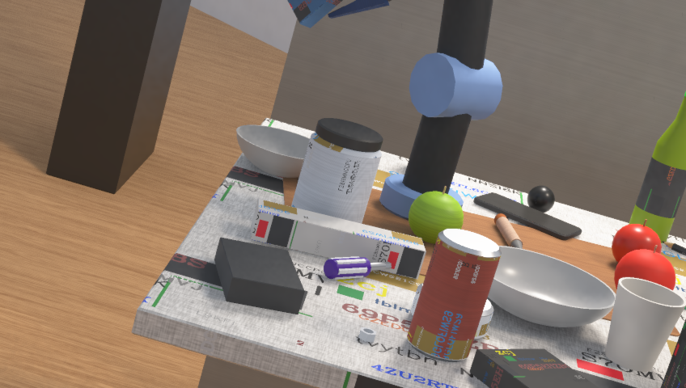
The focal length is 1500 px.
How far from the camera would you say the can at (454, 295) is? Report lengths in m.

about 1.49m

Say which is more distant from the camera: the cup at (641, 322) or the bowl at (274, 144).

the bowl

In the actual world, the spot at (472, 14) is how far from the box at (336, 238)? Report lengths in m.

about 0.38m

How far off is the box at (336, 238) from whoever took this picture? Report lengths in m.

about 1.70m

